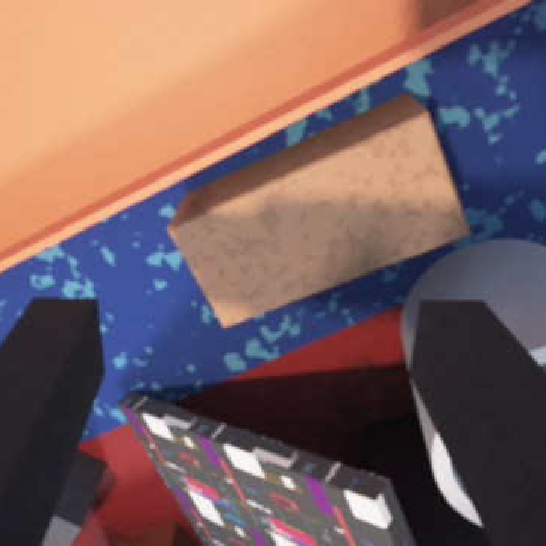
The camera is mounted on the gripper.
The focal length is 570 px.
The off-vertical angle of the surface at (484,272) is 2 degrees.
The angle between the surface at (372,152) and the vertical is 90 degrees.
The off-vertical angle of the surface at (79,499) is 0 degrees.
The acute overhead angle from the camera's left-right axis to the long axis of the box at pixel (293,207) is 25 degrees.
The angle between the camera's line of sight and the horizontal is 63 degrees.
